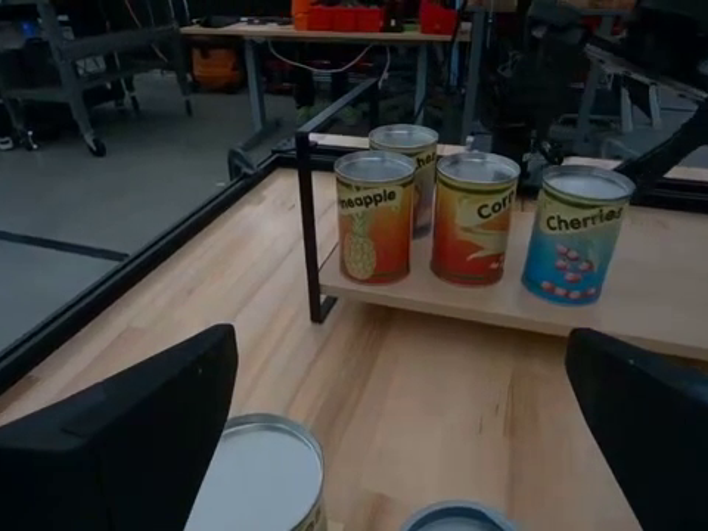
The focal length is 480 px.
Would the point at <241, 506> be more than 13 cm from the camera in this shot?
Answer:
Yes
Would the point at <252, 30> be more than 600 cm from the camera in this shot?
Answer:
No
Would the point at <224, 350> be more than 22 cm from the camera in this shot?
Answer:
No
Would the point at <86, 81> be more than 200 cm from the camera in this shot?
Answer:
Yes
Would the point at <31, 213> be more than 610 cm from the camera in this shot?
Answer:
No
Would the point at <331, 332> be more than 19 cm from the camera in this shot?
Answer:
Yes
